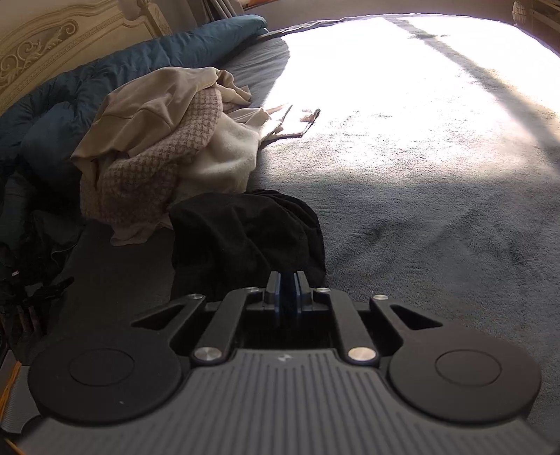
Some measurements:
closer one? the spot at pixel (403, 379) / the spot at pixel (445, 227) It looks like the spot at pixel (403, 379) is nearer.
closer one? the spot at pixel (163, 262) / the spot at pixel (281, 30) It looks like the spot at pixel (163, 262) is nearer.
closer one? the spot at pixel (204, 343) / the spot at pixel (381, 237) It looks like the spot at pixel (204, 343) is nearer.
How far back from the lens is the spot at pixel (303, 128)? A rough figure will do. The depth is 17 inches.
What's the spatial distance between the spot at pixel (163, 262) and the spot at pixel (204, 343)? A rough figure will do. That's roughly 14 inches.
